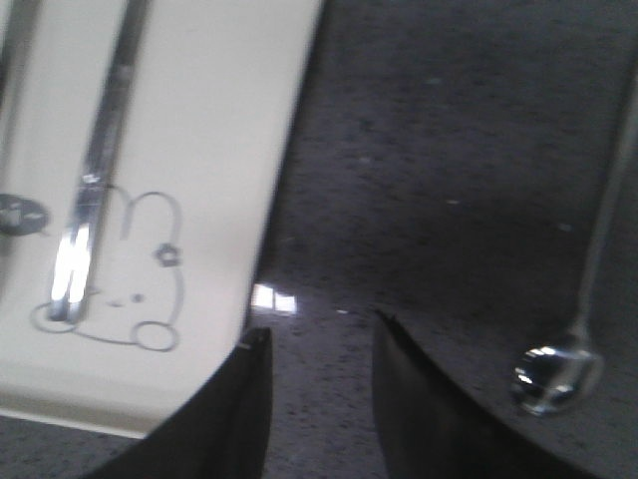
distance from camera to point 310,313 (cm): 23
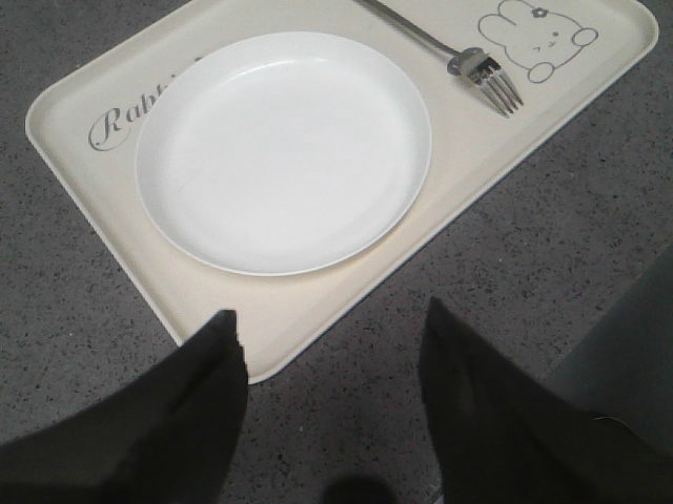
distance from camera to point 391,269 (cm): 29
